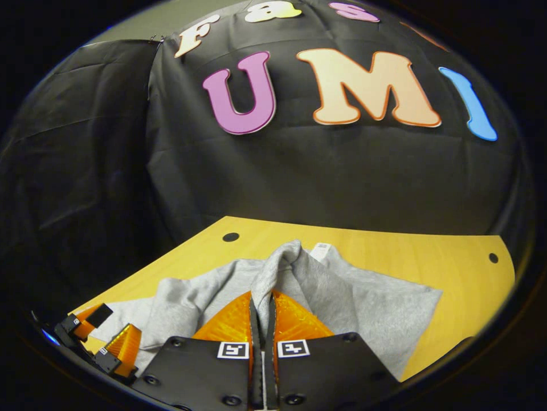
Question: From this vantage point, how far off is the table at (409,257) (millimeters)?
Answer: Roughly 351 millimeters.

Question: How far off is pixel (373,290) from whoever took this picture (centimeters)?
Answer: Roughly 27 centimeters.

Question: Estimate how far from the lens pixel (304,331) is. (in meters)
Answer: Roughly 0.07 meters.

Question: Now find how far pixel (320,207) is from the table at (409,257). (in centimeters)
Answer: Roughly 33 centimeters.

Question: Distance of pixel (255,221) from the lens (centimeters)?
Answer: Roughly 70 centimeters.

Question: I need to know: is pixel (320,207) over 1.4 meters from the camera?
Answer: No.

